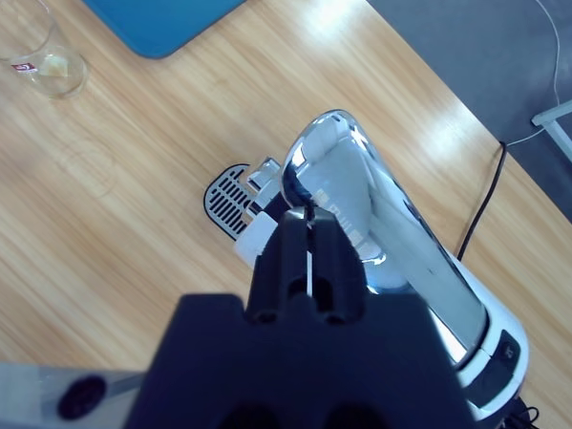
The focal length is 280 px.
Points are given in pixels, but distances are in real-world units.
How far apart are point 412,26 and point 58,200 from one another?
1.609 meters

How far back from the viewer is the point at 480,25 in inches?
56.86

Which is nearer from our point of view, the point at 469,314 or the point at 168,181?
the point at 469,314

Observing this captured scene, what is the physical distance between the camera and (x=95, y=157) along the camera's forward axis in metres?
0.344

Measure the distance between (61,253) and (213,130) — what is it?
22.2 cm

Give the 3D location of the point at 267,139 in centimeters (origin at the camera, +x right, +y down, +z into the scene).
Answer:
(-2.4, -9.8, 38.3)

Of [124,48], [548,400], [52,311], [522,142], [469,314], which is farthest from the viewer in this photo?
[522,142]

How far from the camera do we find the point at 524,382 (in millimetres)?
401

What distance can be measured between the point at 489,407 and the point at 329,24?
47.8 centimetres

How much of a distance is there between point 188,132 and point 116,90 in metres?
0.095

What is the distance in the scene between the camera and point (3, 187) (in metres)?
0.323

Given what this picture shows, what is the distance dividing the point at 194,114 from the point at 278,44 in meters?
0.154

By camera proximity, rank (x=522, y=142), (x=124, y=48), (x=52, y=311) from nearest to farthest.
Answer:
(x=52, y=311) < (x=124, y=48) < (x=522, y=142)

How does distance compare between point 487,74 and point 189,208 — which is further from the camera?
point 487,74

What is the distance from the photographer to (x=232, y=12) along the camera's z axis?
39.7 cm

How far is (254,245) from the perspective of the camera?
0.164m

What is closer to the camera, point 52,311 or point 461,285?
point 461,285

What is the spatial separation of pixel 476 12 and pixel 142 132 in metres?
1.867

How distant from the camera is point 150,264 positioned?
33.7 cm

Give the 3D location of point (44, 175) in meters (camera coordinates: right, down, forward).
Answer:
(-0.272, -0.044, 0.332)

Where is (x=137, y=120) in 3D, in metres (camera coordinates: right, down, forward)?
(-0.179, -0.113, 0.357)

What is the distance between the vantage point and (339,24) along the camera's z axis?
42.6cm

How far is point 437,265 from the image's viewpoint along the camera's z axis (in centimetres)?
16.3
